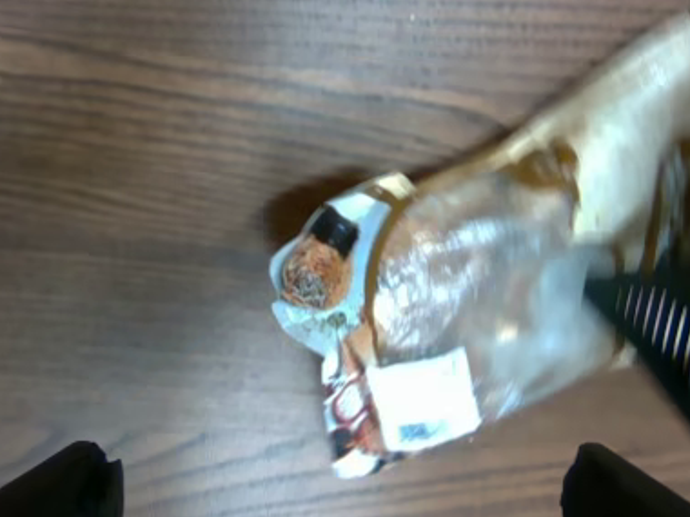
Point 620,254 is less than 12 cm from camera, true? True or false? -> false
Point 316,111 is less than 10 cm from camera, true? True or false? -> false
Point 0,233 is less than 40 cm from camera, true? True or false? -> true
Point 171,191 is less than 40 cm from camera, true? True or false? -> true
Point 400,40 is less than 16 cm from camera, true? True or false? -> false
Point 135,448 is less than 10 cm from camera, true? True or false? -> false
